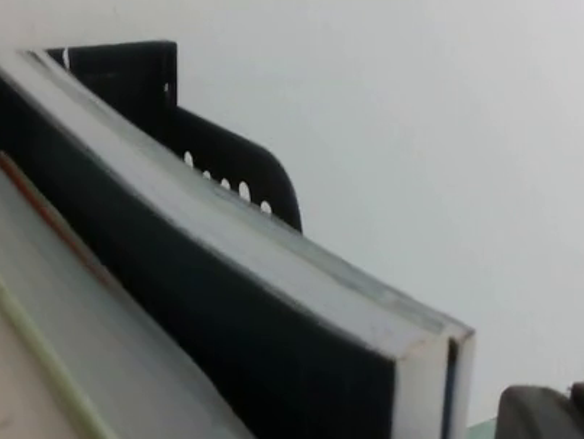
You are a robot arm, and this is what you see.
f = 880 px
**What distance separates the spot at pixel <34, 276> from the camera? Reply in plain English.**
The spot at pixel <34, 276> has a depth from the camera of 202mm.

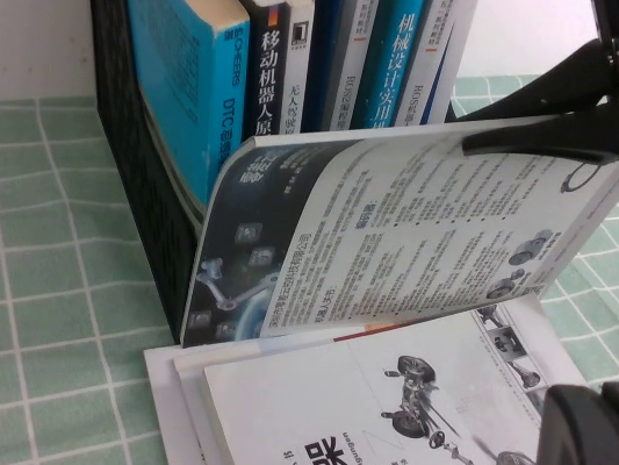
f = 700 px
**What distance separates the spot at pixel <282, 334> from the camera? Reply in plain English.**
The spot at pixel <282, 334> has a depth from the camera of 479mm.

